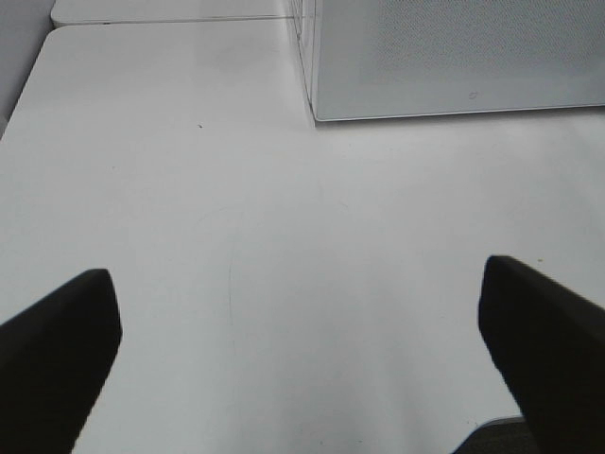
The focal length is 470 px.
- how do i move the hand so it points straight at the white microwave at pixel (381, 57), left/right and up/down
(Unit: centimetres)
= 8.5 to the right / 4.6 up
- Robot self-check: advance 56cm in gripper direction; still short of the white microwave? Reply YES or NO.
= NO
